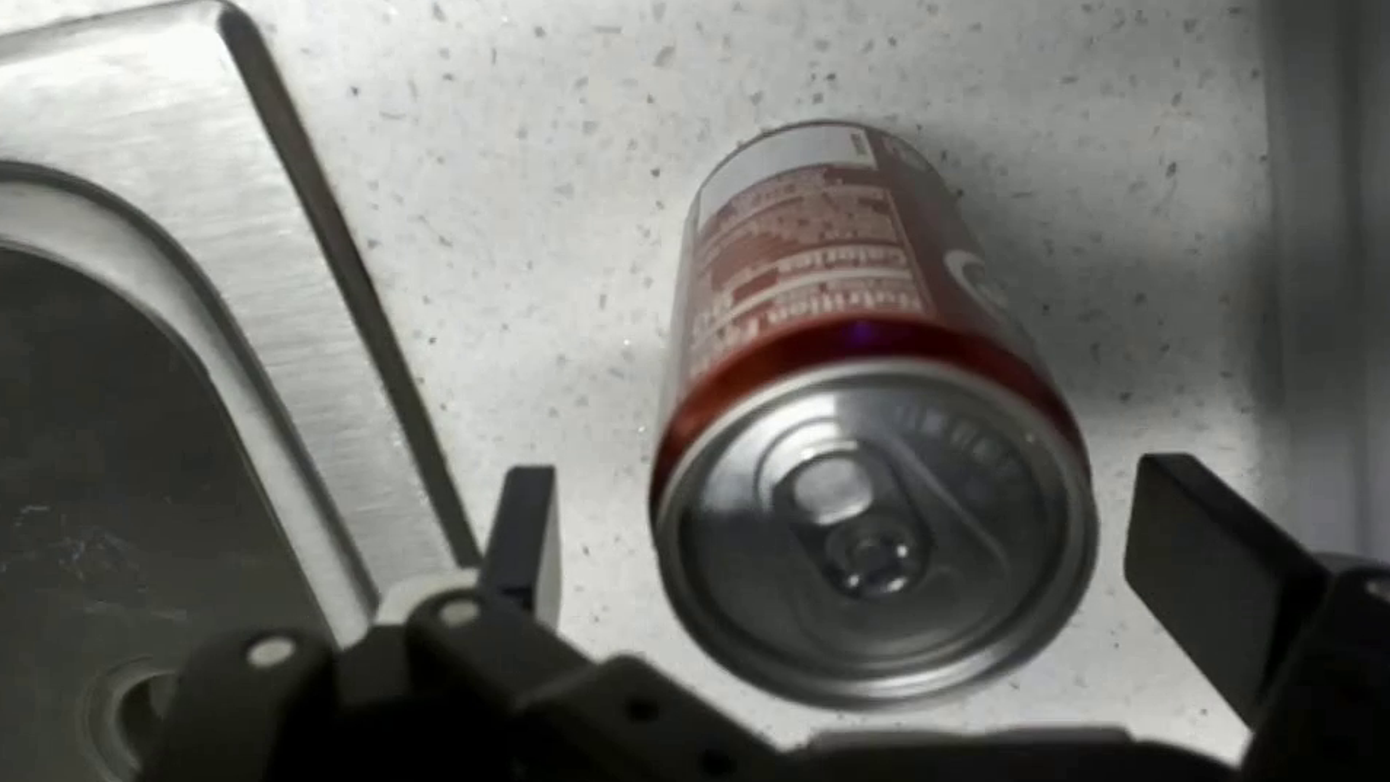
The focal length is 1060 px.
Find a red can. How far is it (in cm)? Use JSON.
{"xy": [872, 501], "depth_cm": 12.8}
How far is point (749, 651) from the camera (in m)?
0.141
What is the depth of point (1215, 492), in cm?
14.4
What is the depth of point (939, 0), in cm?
19.8
